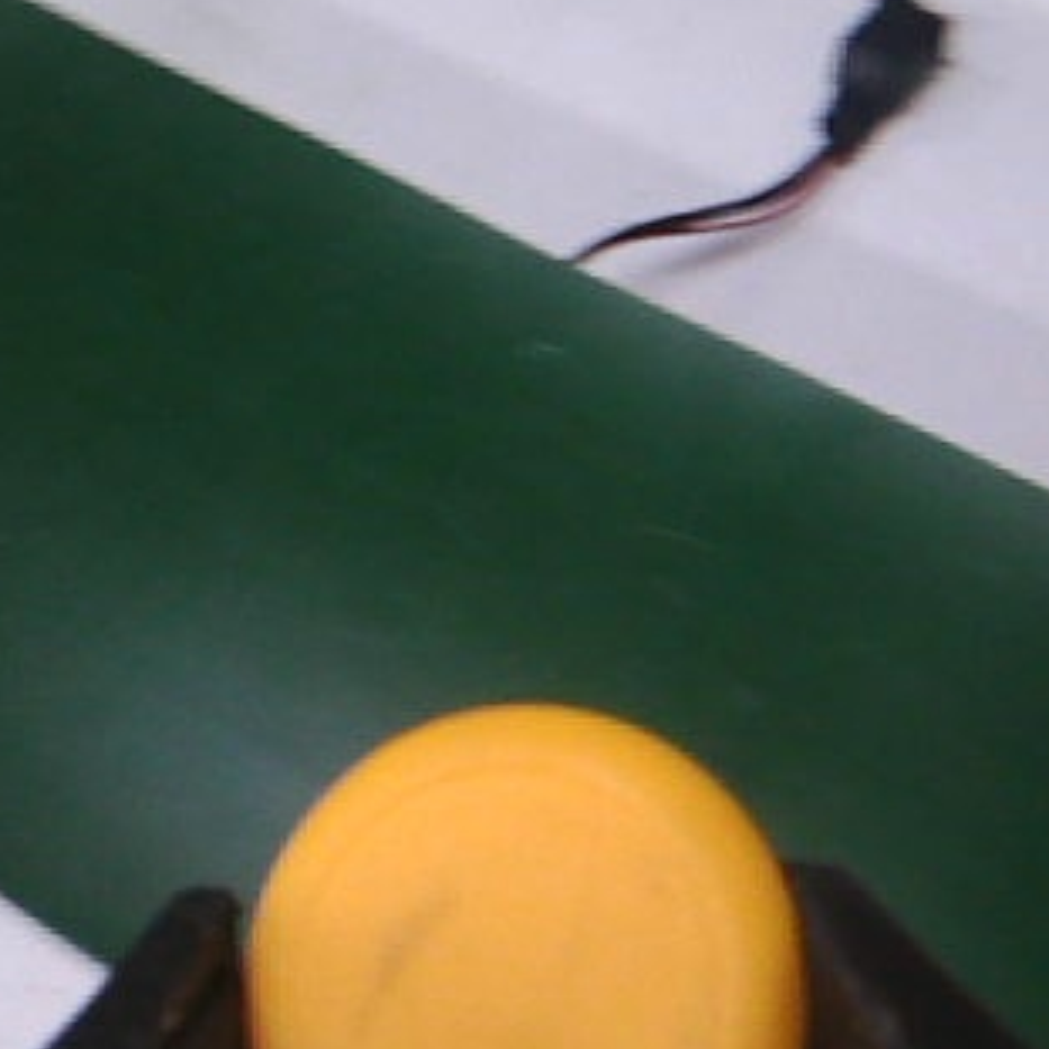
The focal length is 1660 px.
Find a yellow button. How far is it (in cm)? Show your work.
Location: (527, 1006)
Edge pixels: (251, 1005), (804, 1005)
Apparent size = 804 − 251 = 553 px
Physical size ≈ 3.4 cm
Distance from the camera = focal length × physical size ÷ apparent size = 1660 × 3.4 ÷ 553 = 10.2 cm
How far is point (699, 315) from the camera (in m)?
0.380
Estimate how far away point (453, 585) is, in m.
0.286
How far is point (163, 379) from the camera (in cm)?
31.0
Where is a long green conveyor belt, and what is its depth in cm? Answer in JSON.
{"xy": [79, 450], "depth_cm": 30.7}
